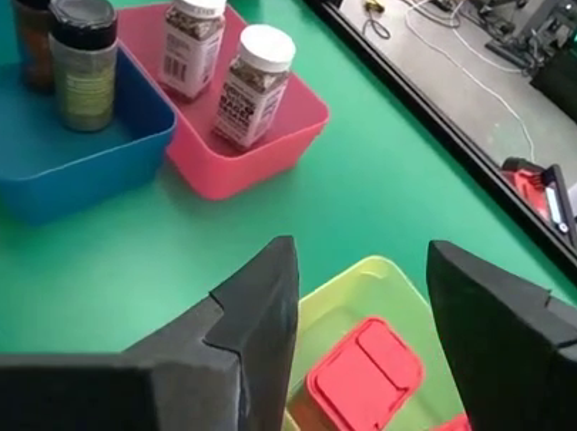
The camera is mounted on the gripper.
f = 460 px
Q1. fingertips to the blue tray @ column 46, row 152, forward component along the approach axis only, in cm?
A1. It's 25.1 centimeters.

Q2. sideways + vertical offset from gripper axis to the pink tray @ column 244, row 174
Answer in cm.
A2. You'd move 7.4 centimeters left and 7.4 centimeters down.

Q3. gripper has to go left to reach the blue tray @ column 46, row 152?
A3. yes

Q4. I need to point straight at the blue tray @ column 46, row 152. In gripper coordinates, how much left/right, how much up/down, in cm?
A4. Go 22.9 centimeters left and 5.4 centimeters down.

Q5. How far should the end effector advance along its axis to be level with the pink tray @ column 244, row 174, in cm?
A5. It's 25.7 centimeters.

